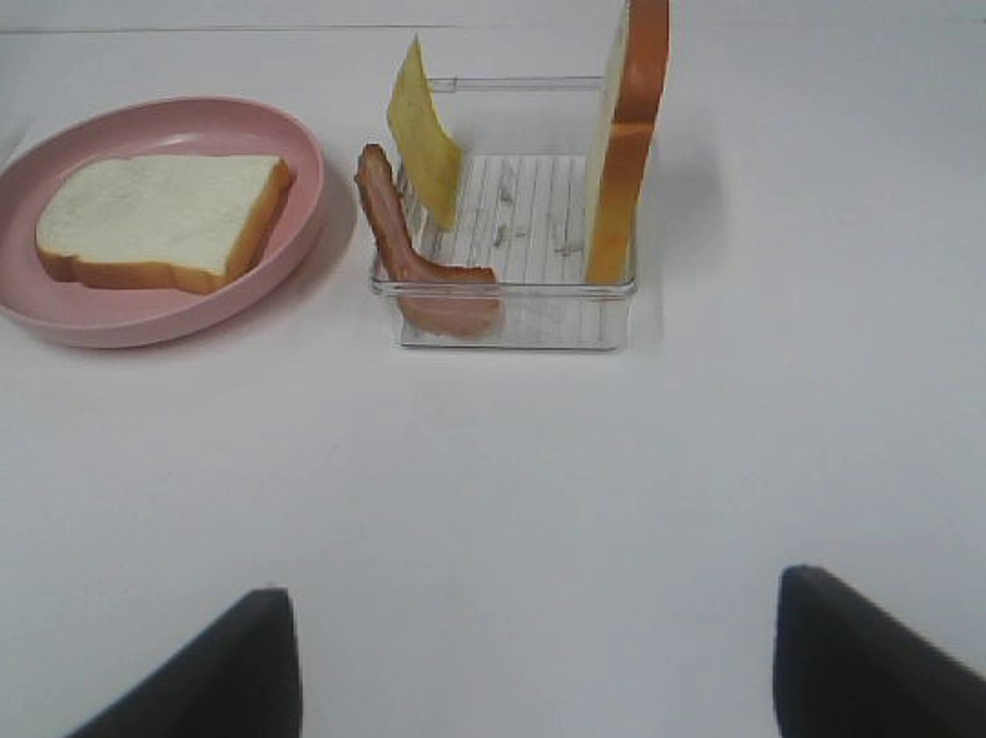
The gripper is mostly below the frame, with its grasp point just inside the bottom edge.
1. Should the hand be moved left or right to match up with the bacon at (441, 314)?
Left
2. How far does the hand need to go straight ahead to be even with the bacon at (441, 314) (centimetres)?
About 35.5 cm
